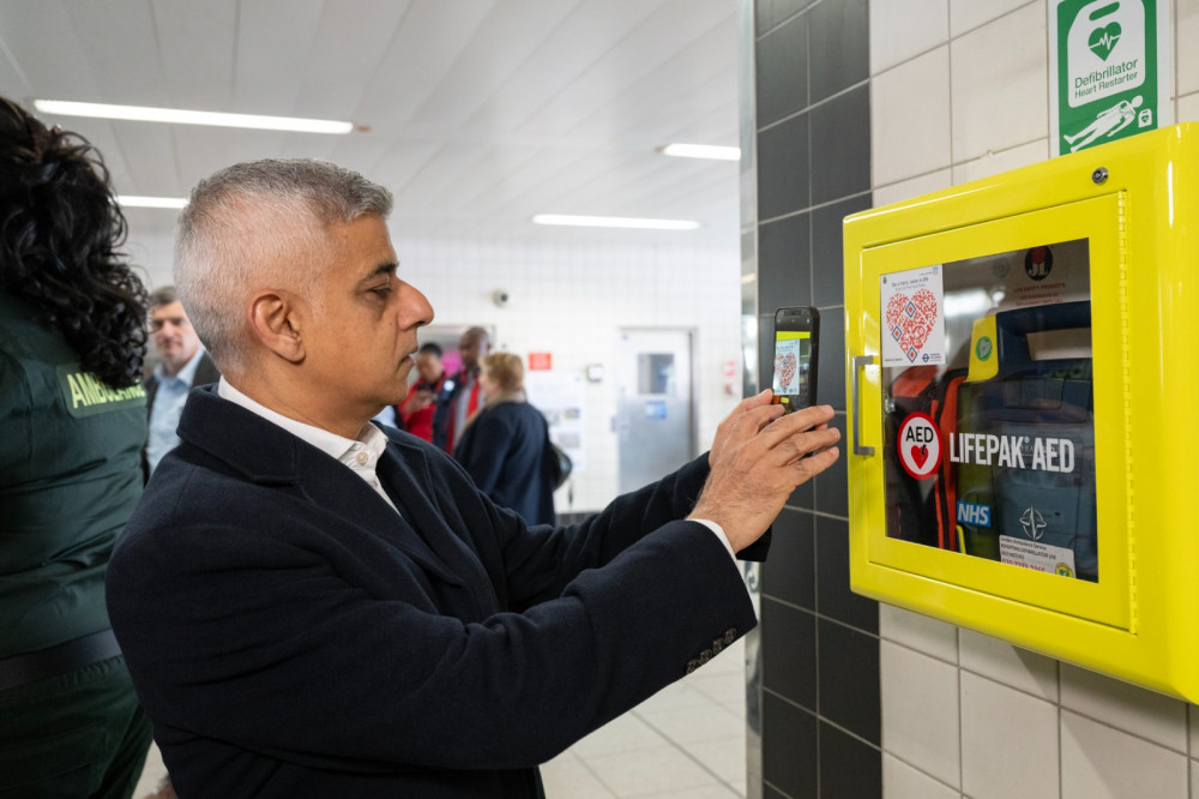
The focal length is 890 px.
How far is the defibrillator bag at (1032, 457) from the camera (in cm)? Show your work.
Edge pixels: (1018, 307), (1025, 567)
Real size ≈ 33.0 cm
Apparent size = √((1025 − 1018)² + (567 − 307)²) = 260 px
Depth = focal length × real size / apparent size = 890 × 33.0 / 260 = 113.0 cm
